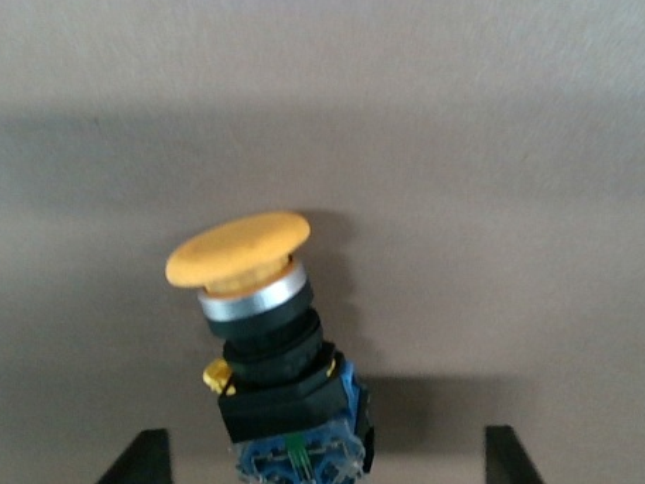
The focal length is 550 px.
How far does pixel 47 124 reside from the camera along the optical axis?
16.3 cm

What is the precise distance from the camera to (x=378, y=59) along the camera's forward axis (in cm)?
14.4

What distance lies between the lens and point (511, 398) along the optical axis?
16.5cm

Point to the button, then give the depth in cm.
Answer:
(270, 364), 13.8 cm

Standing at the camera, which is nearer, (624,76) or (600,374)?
(624,76)

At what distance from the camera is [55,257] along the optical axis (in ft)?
0.571

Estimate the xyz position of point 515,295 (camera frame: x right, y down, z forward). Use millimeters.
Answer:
(57, 16, 156)

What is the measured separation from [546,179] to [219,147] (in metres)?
0.092

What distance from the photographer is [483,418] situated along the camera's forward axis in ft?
0.553

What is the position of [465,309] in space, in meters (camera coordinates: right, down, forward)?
(0.042, 0.020, 0.160)

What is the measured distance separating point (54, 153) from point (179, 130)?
0.039 metres

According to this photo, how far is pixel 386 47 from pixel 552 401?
0.382ft

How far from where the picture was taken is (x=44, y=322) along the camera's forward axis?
7.11 inches

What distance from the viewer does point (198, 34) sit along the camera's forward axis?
0.150m

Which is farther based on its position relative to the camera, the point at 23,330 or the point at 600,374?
the point at 23,330

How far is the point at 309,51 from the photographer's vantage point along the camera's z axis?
146mm

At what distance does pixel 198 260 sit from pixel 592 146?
0.354 ft

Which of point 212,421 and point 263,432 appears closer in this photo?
point 263,432
